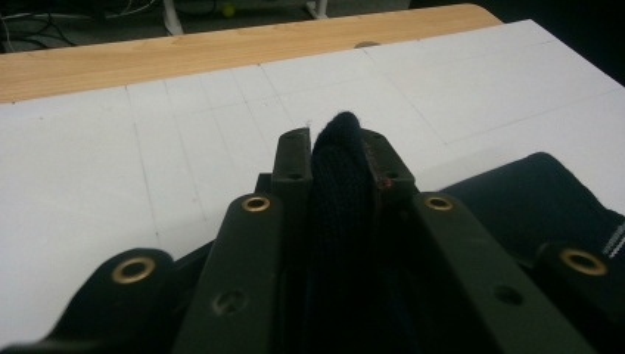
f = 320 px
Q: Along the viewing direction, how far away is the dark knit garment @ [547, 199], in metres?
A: About 0.231 meters.
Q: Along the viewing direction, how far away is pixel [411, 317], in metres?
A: About 0.079 meters.
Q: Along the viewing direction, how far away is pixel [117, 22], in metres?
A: About 1.439 meters.
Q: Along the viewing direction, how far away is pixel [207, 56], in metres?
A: About 0.342 meters.
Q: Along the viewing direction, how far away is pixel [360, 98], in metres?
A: About 0.307 meters.
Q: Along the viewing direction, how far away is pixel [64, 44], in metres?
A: About 1.315 meters.
